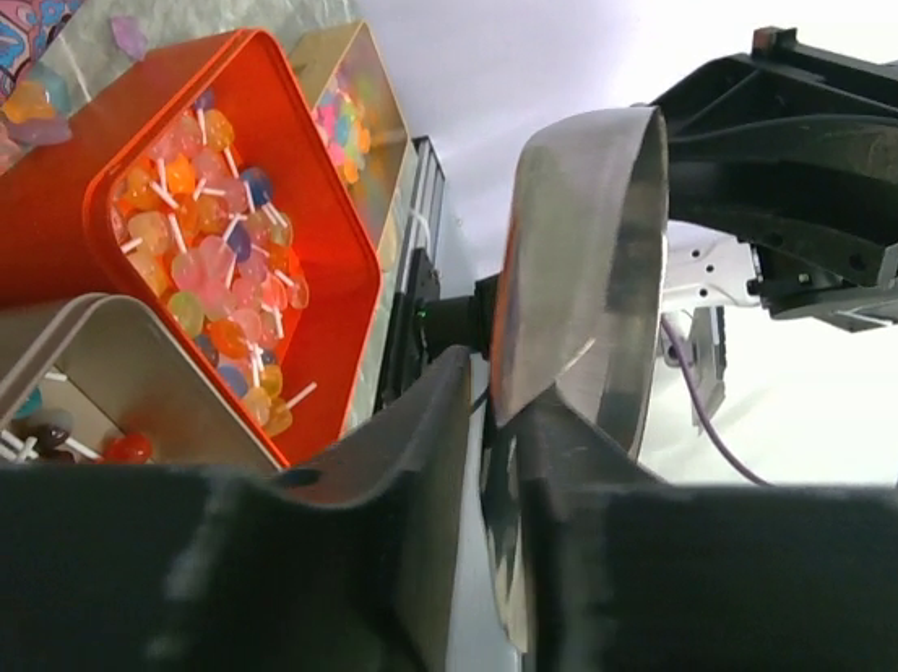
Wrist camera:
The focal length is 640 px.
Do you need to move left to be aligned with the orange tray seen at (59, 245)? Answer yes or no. yes
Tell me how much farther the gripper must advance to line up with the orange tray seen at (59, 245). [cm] approx. 6.0cm
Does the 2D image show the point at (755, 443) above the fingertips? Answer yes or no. no
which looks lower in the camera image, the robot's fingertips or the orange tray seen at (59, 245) the robot's fingertips
